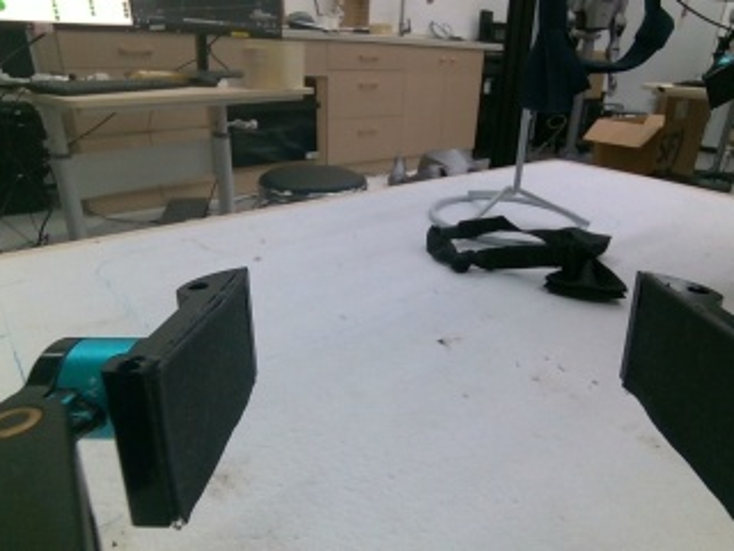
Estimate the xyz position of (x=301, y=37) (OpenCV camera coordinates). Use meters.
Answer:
(-0.343, -1.257, 2.648)

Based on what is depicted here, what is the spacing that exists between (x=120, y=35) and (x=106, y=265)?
2.287 metres

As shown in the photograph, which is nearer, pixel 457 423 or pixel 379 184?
pixel 457 423

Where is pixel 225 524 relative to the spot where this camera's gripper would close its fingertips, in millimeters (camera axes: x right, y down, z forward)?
(-59, 70, 43)

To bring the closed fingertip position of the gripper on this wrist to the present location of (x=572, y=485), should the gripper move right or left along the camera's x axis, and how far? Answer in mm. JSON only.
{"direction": "right", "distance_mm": 57}

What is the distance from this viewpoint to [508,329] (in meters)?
0.267

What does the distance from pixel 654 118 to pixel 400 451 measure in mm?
2447

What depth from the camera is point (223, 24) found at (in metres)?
1.771

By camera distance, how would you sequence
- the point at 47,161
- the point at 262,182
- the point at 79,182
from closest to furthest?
the point at 262,182 → the point at 79,182 → the point at 47,161

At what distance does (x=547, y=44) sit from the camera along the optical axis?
0.310 m

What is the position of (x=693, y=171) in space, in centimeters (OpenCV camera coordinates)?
(161.2, -51.5, 236.7)

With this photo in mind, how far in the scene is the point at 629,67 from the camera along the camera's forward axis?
0.314 meters

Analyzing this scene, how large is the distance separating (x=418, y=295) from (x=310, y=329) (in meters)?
0.073

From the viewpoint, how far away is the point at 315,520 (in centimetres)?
15.8

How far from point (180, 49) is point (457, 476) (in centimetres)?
256.8

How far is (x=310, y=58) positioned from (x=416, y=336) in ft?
9.131

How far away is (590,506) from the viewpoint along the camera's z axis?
0.162 meters

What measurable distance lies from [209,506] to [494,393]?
0.398 ft

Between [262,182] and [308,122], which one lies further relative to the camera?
[308,122]

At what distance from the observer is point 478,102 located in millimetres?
3521

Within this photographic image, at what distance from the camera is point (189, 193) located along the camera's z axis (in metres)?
2.534

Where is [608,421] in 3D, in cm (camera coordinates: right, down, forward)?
(10.0, 6.0, 20.0)

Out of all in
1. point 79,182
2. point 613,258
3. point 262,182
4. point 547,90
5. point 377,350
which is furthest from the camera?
point 79,182

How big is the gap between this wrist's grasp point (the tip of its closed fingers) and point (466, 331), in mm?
157

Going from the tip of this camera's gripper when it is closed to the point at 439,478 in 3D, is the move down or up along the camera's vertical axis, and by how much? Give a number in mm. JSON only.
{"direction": "down", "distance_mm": 64}

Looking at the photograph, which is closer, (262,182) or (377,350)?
(377,350)

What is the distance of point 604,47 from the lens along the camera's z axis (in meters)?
3.461
